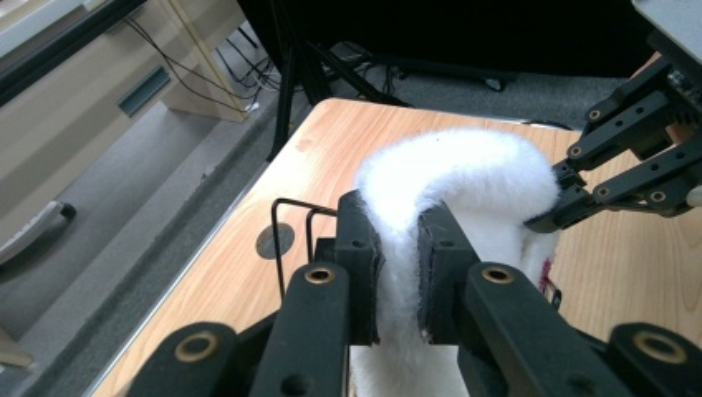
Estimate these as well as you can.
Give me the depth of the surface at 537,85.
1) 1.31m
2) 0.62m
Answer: 1
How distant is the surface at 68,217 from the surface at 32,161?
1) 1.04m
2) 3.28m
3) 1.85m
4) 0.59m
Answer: 4
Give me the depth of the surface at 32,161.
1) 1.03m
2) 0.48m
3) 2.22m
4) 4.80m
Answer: 1
